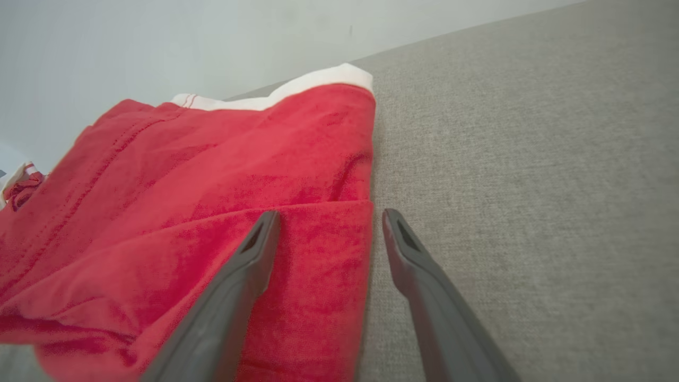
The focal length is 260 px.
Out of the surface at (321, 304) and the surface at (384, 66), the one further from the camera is the surface at (384, 66).
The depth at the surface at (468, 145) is 148 millimetres.
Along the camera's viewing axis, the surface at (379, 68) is 266 millimetres out.
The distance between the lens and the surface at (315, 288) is 108 millimetres.
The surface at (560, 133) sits 132 millimetres from the camera.
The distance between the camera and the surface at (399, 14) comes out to 411 millimetres.
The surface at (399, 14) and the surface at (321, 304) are 478 millimetres apart.
